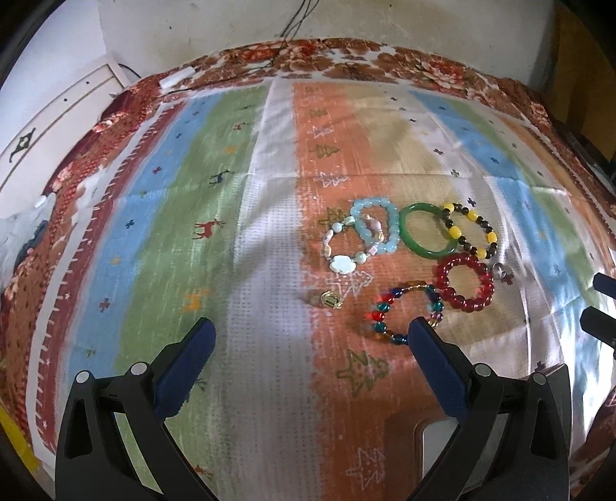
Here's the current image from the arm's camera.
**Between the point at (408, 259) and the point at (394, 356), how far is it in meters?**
0.095

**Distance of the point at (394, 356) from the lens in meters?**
0.167

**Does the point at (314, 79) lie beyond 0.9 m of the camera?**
no

